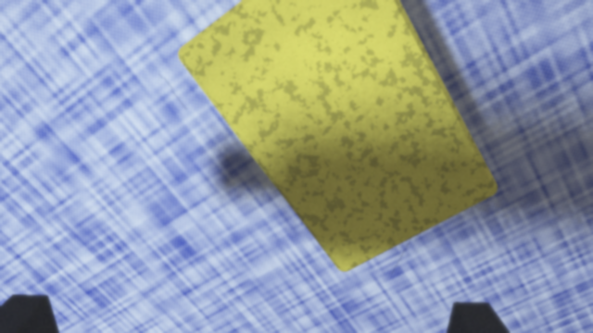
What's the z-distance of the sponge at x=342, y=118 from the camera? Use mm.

138 mm

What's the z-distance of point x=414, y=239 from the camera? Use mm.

193 mm

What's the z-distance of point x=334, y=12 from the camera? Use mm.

125 mm

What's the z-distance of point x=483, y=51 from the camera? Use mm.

159 mm

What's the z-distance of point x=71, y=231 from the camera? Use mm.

197 mm

